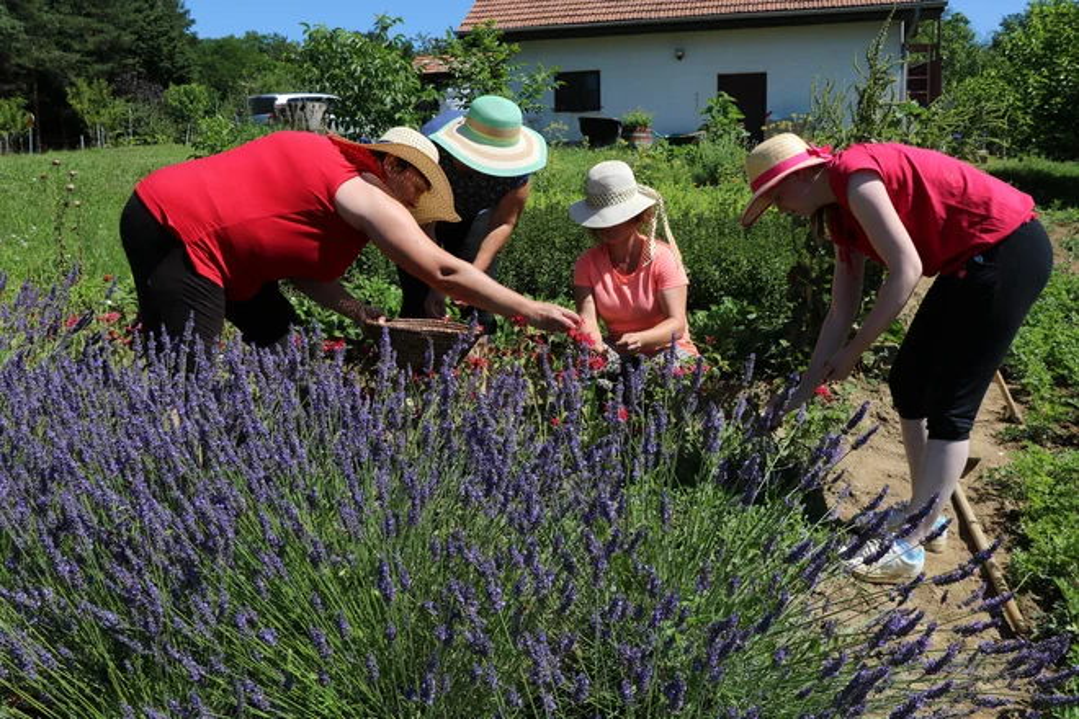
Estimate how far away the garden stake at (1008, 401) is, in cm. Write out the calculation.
Opposite edges: (995, 373), (1022, 425)
True size ~ 29.1 cm
Size in pixels = sqrt((1022 - 995)**2 + (425 - 373)**2) = 59 px
Focal length ~ 940 px
Depth = focal length * true size / size in pixels = 940 * 29.1 / 59 = 463.6 cm
